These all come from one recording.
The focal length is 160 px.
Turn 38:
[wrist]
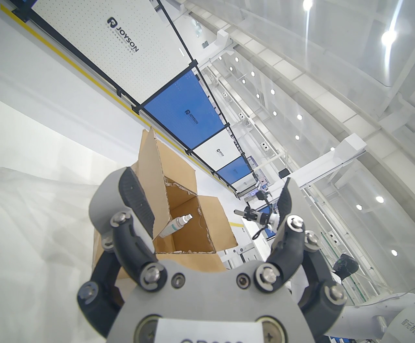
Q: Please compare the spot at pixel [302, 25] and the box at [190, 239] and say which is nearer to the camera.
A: Going with the box at [190, 239].
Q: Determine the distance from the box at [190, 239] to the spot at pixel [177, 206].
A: Straight line: 13 cm.
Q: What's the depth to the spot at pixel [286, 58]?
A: That's 553 cm.
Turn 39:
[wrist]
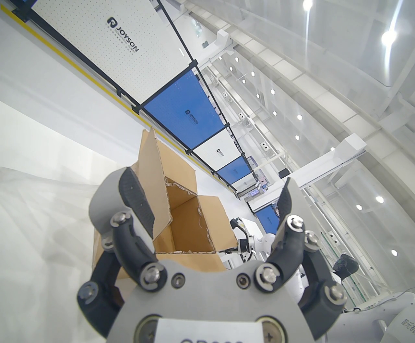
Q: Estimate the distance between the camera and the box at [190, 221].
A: Depth: 57 cm.
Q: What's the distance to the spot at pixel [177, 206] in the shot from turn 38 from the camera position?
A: Maybe 61 cm.
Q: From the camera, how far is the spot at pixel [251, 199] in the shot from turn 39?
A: I'd estimate 651 cm.
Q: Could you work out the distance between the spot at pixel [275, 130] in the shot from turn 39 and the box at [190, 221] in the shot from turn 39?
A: I get 752 cm.
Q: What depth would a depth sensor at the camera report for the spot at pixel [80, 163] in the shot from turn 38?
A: That's 43 cm.
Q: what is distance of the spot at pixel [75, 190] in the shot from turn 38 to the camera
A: Estimated at 38 cm.
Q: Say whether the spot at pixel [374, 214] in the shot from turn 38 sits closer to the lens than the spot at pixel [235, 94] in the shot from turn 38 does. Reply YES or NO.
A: YES.
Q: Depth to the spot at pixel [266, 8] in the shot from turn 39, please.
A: Around 494 cm.
